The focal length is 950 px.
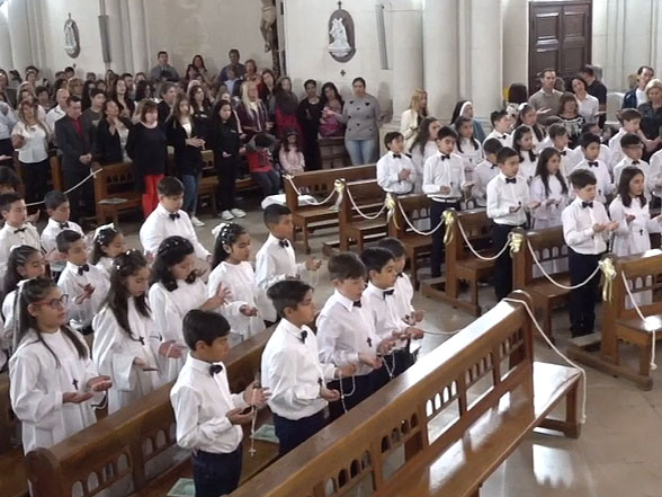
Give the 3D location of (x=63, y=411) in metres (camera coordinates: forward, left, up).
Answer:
(4.70, 1.32, -0.80)

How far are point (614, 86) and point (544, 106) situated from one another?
12.3ft

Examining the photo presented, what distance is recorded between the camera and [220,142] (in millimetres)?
11902

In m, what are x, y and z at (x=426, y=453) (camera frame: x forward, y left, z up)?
(4.63, -0.46, -1.00)

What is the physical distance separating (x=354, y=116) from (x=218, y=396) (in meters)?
8.89

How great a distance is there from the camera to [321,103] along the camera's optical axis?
1331cm

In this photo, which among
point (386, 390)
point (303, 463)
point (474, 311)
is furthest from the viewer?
point (474, 311)

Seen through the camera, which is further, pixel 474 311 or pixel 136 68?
pixel 136 68

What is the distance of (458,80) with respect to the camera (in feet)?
40.0

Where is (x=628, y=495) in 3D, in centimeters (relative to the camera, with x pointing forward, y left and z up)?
(511, -160, -133)

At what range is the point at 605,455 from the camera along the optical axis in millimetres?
5566

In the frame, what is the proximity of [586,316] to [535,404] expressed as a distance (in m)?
2.14

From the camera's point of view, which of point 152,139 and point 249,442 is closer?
point 249,442

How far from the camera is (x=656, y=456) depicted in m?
5.52

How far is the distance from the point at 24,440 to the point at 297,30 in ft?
34.1

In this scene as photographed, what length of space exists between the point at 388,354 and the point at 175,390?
1623 millimetres

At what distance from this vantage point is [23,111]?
11.6 m

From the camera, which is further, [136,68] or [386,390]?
[136,68]

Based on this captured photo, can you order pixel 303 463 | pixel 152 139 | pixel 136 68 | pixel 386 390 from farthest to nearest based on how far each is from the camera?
pixel 136 68
pixel 152 139
pixel 386 390
pixel 303 463

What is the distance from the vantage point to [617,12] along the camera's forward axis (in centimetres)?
1414

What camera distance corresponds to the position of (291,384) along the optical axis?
14.9 ft

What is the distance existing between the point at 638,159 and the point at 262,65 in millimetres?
10102

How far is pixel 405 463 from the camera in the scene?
14.9 feet
